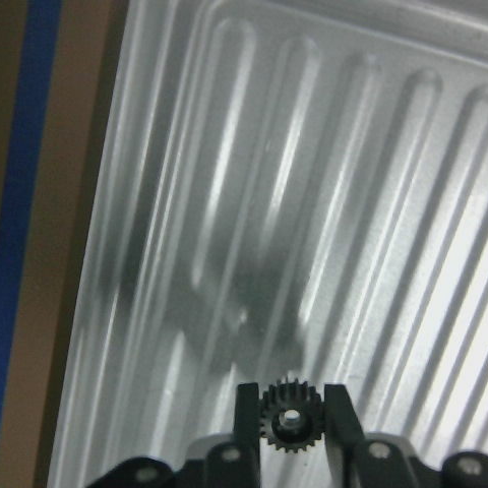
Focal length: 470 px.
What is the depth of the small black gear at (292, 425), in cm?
13.8
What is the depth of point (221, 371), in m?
0.17
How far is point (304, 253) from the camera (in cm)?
16.1
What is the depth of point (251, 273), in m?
0.16
